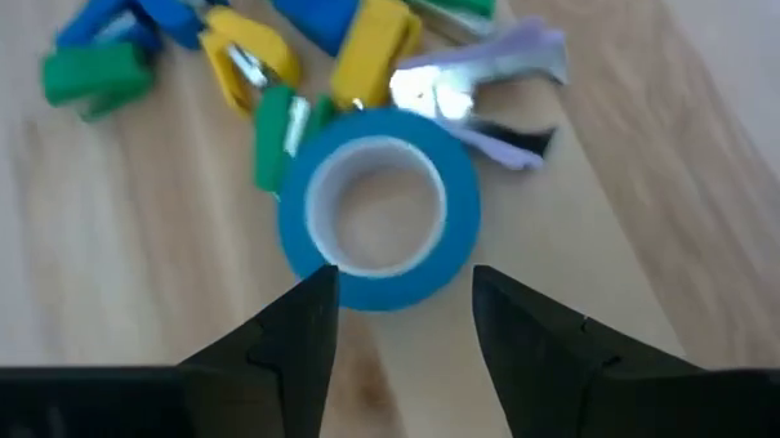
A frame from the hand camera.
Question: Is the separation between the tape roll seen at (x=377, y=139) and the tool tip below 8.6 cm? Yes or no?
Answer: Yes

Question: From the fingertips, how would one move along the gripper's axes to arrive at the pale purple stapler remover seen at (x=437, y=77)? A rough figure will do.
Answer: Right 1 cm / up 5 cm / forward 5 cm

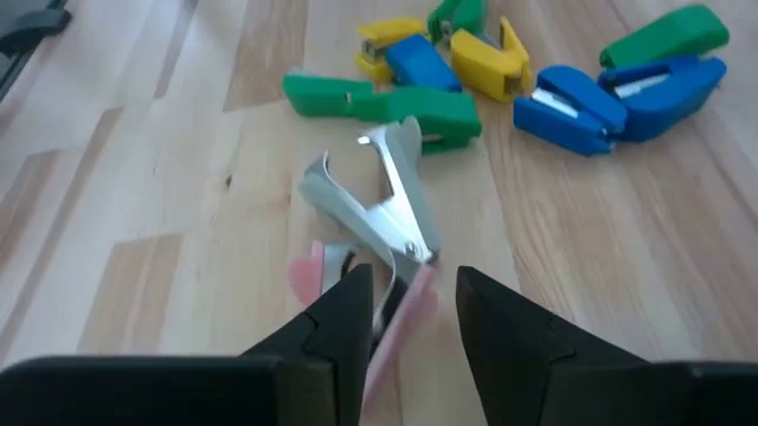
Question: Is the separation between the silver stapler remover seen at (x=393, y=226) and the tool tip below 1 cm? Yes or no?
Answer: No

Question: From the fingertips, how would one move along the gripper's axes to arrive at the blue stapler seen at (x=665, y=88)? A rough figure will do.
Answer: Right 9 cm / up 5 cm / forward 5 cm

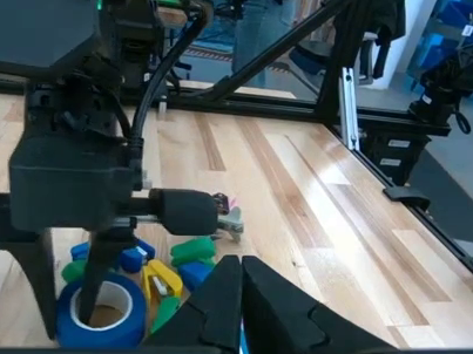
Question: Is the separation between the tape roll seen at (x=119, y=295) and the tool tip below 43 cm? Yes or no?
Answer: Yes

